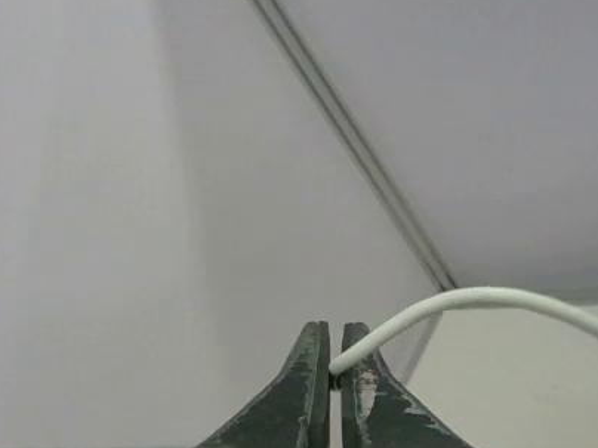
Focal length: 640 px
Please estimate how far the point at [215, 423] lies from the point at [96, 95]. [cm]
42.2 cm

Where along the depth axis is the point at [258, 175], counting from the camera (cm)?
90.7 cm

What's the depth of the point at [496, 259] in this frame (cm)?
106.2 cm

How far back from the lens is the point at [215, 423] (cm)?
80.6 cm

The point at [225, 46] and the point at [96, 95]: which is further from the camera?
the point at [225, 46]

